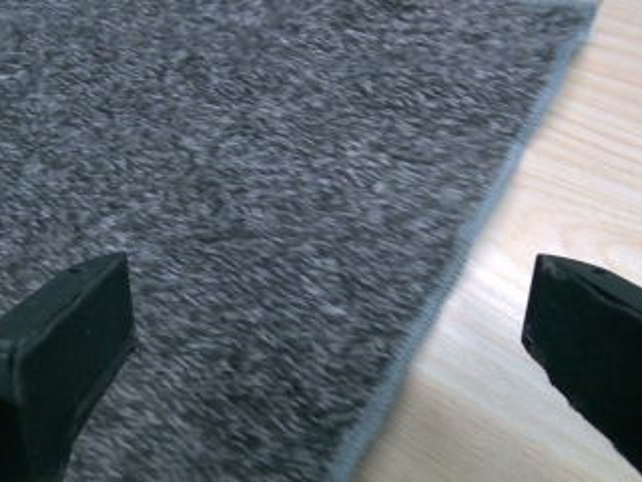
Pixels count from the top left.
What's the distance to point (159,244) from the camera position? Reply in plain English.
Roughly 14.4cm from the viewpoint.
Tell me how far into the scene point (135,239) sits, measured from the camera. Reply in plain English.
It's roughly 14.4cm from the lens.
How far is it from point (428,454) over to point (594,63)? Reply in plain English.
They're about 17.4cm apart.
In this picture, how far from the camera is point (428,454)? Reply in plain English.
Close to 11.9cm.
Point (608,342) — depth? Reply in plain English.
It's about 7.4cm away.
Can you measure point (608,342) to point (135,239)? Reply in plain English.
I'd say 13.2cm.
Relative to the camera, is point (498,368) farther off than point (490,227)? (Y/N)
N
